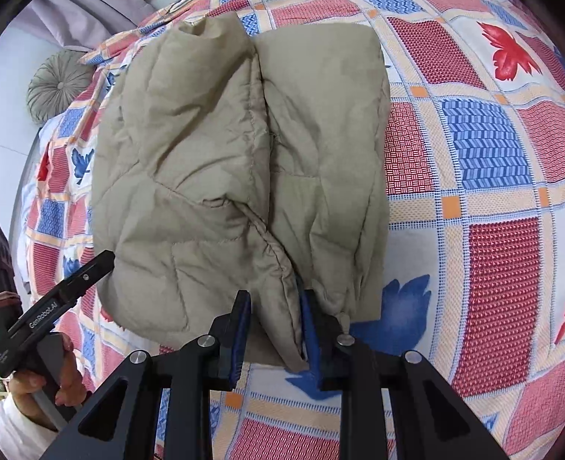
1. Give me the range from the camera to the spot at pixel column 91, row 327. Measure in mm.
293mm
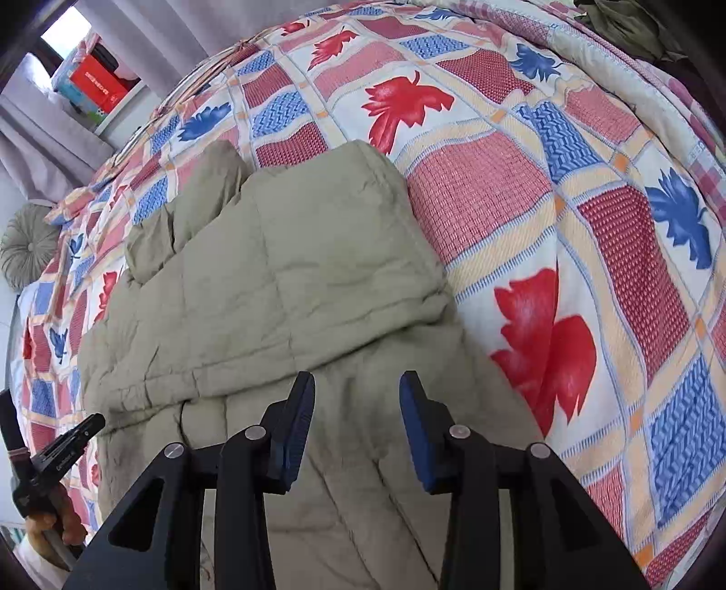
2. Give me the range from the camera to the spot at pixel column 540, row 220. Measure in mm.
159mm
